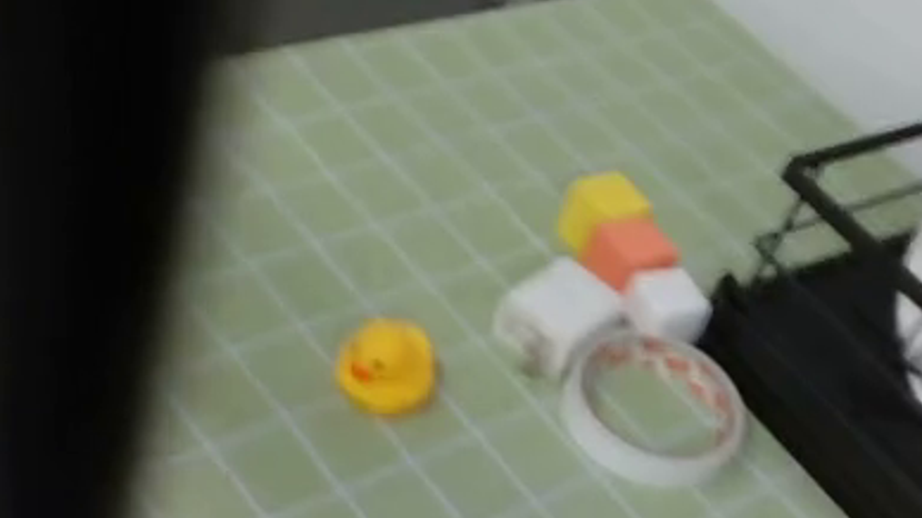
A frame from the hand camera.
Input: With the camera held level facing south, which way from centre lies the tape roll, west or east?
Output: west
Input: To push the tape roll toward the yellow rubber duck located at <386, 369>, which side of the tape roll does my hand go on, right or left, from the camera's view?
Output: right
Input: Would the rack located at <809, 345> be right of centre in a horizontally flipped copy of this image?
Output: no
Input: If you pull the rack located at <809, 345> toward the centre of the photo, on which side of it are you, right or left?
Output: left
